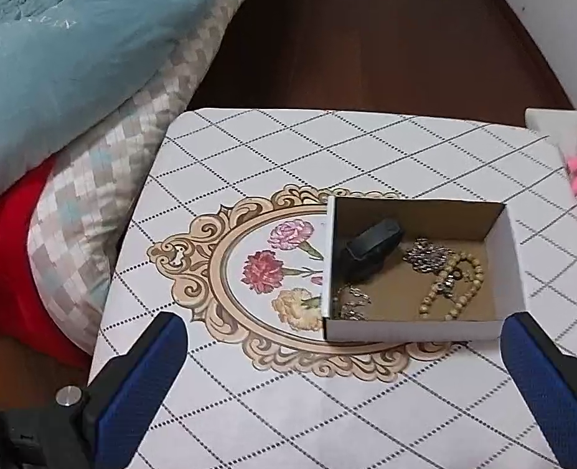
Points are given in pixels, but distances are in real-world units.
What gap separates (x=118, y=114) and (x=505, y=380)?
58.4 cm

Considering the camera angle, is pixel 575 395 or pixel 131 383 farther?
pixel 131 383

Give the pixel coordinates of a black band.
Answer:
[370,248]

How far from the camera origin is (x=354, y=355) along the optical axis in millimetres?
335

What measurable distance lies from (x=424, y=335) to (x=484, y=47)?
4.747 feet

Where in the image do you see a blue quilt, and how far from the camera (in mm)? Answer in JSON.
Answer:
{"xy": [46, 42], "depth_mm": 383}

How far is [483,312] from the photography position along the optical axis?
1.106 ft

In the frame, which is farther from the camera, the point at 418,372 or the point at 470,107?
the point at 470,107

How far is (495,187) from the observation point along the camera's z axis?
41.2cm

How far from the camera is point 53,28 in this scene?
1.286ft

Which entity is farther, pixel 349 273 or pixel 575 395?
pixel 349 273

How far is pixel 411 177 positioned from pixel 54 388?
0.906 m

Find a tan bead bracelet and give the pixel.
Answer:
(454, 288)

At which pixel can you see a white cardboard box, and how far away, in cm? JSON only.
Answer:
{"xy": [510, 253], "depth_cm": 30.9}

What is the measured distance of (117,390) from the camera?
0.078m

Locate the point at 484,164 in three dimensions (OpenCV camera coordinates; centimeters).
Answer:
(24.6, -8.6, 42.9)

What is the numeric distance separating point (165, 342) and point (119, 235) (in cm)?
41.6

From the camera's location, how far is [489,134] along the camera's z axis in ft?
1.487

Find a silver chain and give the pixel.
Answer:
(424, 255)

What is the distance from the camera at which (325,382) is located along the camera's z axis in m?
0.325

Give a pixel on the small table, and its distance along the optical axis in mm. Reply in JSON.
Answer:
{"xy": [314, 453], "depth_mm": 293}

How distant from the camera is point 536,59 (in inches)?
45.47

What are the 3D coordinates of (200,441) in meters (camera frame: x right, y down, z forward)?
(-0.085, 0.188, 0.304)
